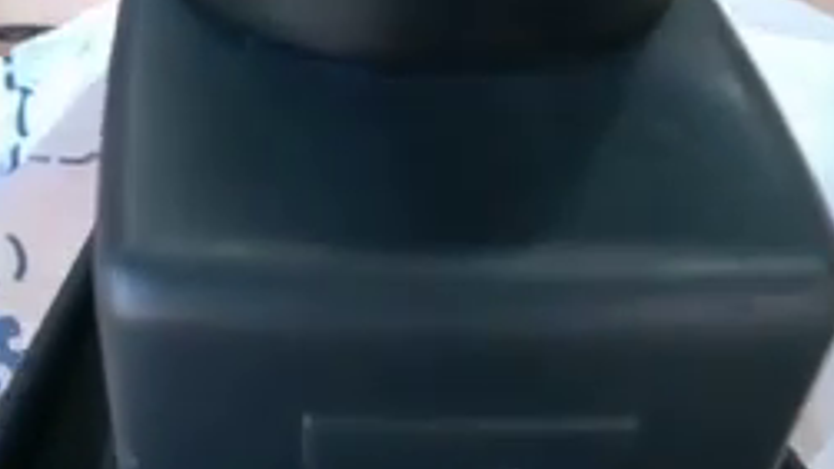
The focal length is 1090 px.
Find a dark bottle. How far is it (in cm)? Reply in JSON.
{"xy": [480, 274], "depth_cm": 5.2}
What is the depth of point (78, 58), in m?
0.253
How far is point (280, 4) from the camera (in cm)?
6.1
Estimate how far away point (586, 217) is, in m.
0.054
